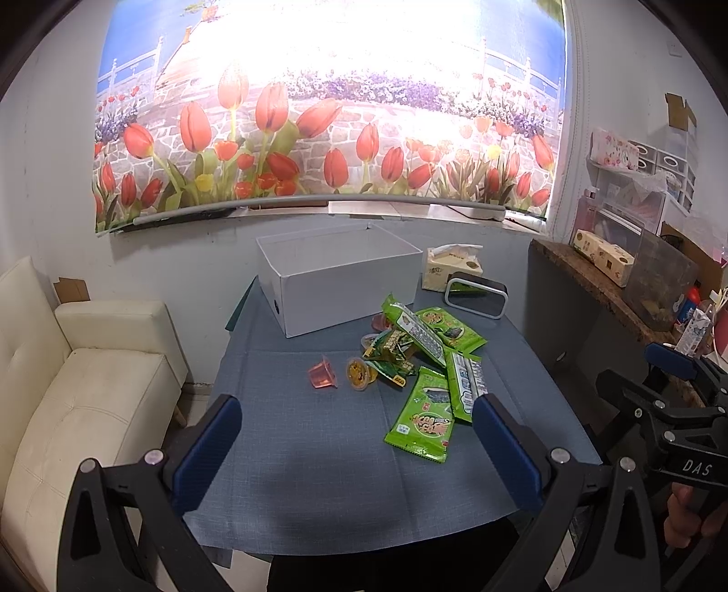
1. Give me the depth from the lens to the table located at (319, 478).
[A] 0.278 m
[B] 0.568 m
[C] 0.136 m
A
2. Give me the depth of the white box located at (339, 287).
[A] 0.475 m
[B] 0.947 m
A
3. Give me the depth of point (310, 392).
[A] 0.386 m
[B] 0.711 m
A
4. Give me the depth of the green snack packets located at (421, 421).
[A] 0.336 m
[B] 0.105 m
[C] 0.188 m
A
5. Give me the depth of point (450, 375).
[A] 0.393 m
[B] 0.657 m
A
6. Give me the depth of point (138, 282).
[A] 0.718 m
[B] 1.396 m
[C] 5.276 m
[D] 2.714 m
A
